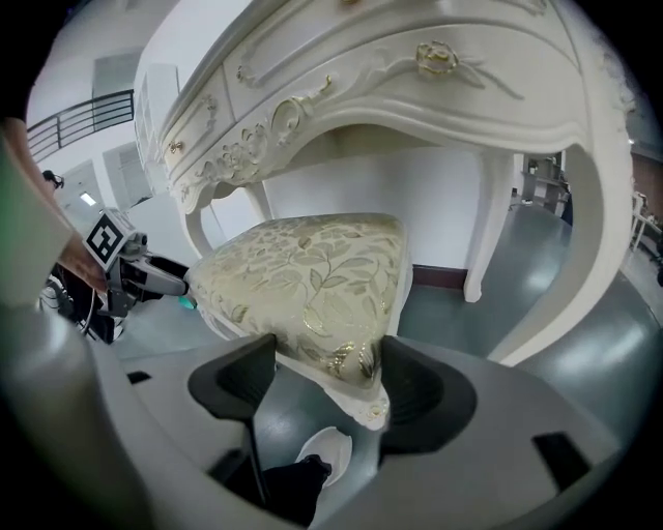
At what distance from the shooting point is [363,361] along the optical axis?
74 mm

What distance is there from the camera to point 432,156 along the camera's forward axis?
0.38m

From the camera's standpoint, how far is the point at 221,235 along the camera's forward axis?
1156 millimetres

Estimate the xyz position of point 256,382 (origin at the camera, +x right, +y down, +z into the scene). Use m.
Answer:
(-0.037, 0.061, 0.063)

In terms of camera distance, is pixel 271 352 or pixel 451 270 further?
pixel 451 270

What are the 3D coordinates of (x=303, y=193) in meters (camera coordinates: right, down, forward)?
(-0.116, -0.311, 0.665)

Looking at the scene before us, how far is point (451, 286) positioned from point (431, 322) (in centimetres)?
21.4

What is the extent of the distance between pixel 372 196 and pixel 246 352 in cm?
60.0

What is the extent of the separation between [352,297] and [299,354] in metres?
0.05

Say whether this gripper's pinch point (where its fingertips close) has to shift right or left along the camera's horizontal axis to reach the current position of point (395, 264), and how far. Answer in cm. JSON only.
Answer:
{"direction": "right", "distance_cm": 5.7}

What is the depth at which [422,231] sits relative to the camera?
53.7cm

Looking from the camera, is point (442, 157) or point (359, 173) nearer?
point (442, 157)

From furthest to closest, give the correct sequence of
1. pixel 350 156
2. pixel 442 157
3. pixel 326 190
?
pixel 326 190
pixel 350 156
pixel 442 157

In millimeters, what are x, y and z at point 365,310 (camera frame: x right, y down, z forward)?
(22, 29, 90)

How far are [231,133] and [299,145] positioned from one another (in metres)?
0.12

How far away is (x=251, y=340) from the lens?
7.3 centimetres

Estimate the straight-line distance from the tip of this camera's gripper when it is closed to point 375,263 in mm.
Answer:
67

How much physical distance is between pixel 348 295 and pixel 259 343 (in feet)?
0.19

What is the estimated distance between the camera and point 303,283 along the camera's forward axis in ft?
0.35

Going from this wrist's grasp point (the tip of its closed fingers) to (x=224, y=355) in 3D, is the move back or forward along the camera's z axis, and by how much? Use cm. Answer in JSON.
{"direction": "back", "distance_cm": 5.3}

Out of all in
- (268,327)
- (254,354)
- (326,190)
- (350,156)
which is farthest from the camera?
(326,190)

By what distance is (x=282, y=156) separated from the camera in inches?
6.94

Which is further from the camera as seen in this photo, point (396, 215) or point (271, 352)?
point (396, 215)

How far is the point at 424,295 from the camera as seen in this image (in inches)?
23.62

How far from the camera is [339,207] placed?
0.64 m

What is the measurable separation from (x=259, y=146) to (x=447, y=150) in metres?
0.52

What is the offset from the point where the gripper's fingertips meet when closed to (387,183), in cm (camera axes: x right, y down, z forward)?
(21.5, -32.8, 38.9)
